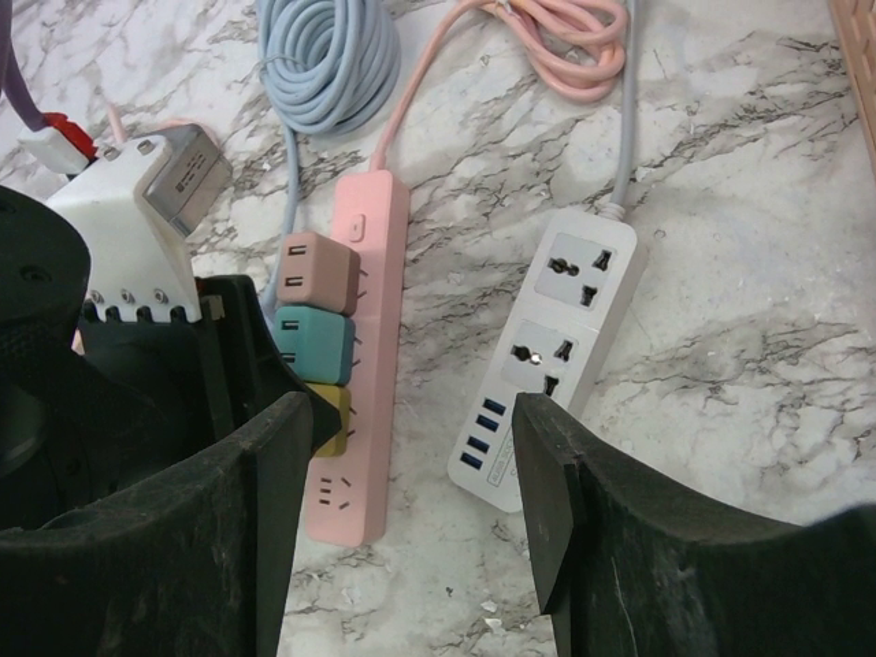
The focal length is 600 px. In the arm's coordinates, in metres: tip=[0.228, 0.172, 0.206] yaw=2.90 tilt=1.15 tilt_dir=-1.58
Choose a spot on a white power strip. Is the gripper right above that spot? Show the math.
White power strip: at (555, 342)
Going straight down, the gripper lands at: (596, 434)
Error right in the image ≈ -0.010 m
Error up in the image ≈ 0.045 m
Image right, in the arm's axes = (cos(yaw), sin(yaw)) = (cos(2.90), sin(2.90)) = (-0.971, 0.239)
Image up, in the arm's axes = (-sin(yaw), cos(yaw)) = (-0.239, -0.971)
Move = error right × image right + error up × image up = -0.010 × (-0.971, 0.239) + 0.045 × (-0.239, -0.971) = (-0.001, -0.046) m
Goal = tip + move = (0.228, 0.172) + (-0.001, -0.046) = (0.227, 0.126) m
Distance to move = √((-0.001)² + (-0.046)²) = 0.046 m
Lined up (within 0.02 m)? 0.046 ≥ 0.02, so no
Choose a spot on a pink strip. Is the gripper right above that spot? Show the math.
Pink strip: at (357, 479)
Going straight down, the gripper lands at: (596, 434)
Error right in the image ≈ -0.133 m
Error up in the image ≈ -0.023 m
Image right, in the arm's axes = (cos(yaw), sin(yaw)) = (cos(2.90), sin(2.90)) = (-0.971, 0.239)
Image up, in the arm's axes = (-sin(yaw), cos(yaw)) = (-0.239, -0.971)
Move = error right × image right + error up × image up = -0.133 × (-0.971, 0.239) + (-0.023) × (-0.239, -0.971) = (0.135, -0.009) m
Goal = tip + move = (0.228, 0.172) + (0.135, -0.009) = (0.363, 0.163) m
Distance to move = √(0.135² + (-0.009)²) = 0.135 m
Lined up (within 0.02 m)? 0.135 ≥ 0.02, so no
